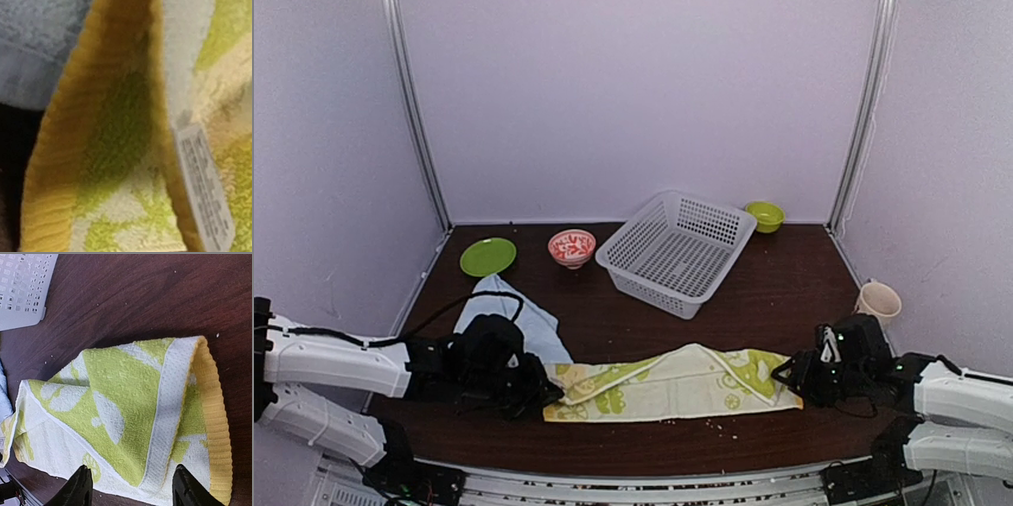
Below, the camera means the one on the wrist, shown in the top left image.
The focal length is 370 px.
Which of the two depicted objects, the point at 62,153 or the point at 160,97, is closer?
the point at 160,97

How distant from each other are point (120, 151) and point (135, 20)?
4.4cm

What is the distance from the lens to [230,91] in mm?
122

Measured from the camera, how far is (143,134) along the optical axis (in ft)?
0.381

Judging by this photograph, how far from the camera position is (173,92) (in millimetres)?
76

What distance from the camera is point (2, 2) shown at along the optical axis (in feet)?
0.253

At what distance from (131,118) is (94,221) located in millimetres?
41

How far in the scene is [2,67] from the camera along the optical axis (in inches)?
3.44

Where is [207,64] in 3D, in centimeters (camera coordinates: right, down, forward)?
(2.1, -1.6, 9.3)

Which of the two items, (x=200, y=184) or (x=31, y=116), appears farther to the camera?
(x=31, y=116)

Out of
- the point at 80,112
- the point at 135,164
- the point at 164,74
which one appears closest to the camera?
the point at 164,74

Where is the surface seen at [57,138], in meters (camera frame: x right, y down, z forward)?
(-0.018, 0.003, 0.100)

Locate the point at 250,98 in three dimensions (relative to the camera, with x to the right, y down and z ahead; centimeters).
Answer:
(4.5, -1.0, 12.9)

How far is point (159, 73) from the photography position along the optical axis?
0.241 ft

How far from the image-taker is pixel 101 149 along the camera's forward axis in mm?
112

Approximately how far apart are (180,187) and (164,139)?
0.033 feet

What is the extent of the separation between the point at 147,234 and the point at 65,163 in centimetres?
5.4

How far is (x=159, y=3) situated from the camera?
6.9 cm

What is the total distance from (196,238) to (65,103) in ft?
0.151

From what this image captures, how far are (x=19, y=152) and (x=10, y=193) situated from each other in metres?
0.014

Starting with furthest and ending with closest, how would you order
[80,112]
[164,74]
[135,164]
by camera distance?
1. [135,164]
2. [80,112]
3. [164,74]

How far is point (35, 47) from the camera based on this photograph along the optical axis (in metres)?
0.087

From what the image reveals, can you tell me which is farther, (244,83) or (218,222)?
(244,83)
